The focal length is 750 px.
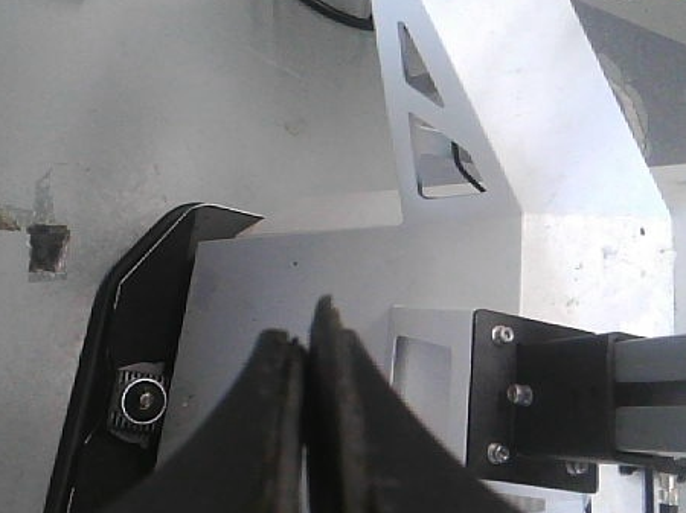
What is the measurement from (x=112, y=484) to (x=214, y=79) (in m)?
0.593

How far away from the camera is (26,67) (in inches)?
39.57

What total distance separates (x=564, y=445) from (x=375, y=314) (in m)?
0.280

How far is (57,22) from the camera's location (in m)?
1.034

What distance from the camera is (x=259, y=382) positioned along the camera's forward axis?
0.344 feet

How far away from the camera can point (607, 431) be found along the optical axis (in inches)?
11.47

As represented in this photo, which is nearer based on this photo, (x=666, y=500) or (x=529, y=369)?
(x=529, y=369)

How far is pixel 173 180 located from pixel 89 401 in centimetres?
33.5

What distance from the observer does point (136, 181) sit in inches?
40.97

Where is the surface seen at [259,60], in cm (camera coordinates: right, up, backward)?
(-13.0, 30.9, -115.5)

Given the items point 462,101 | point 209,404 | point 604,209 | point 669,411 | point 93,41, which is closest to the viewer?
point 669,411

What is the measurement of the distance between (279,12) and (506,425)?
0.986 metres

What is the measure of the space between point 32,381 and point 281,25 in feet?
2.133

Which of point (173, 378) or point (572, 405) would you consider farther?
point (173, 378)

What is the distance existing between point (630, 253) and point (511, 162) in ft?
0.375

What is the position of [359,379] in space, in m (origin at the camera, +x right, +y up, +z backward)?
(0.002, -0.017, -0.105)

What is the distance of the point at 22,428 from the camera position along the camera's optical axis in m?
0.927

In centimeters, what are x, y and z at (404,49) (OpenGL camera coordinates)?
(3.8, 12.6, -45.1)

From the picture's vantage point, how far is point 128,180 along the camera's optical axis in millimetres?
1036

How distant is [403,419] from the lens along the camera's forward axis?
9.6 centimetres

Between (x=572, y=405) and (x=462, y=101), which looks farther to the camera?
(x=462, y=101)

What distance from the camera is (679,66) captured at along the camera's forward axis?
1546 mm

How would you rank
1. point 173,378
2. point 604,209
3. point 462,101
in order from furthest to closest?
1. point 173,378
2. point 604,209
3. point 462,101
